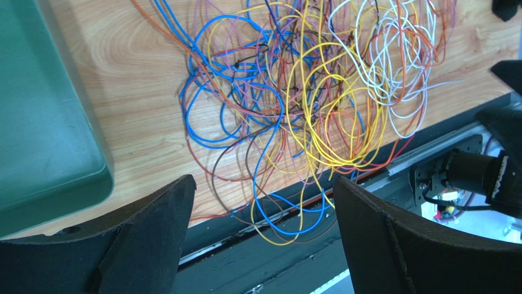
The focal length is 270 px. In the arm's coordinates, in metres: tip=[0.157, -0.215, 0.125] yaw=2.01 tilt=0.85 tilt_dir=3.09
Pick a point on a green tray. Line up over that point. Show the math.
Green tray: pixel (57, 181)
Going straight down, the gripper lands at: (205, 152)
Error right in the picture ≈ -0.116 m
Error up in the picture ≈ -0.015 m
Picture right, in the arm's axes = (cos(yaw), sin(yaw)) = (cos(2.01), sin(2.01)) = (-0.425, 0.905)
Picture up, in the arm's axes = (-sin(yaw), cos(yaw)) = (-0.905, -0.425)
Move = error right · picture right + error up · picture up = -0.116 · (-0.425, 0.905) + (-0.015) · (-0.905, -0.425) = (0.063, -0.099) m
New position = tip + move = (0.157, -0.215) + (0.063, -0.099) = (0.220, -0.314) m
Distance to move = √(0.063² + (-0.099)²) = 0.117 m
Lined up already (within 0.02 m)? 0.117 ≥ 0.02, so no
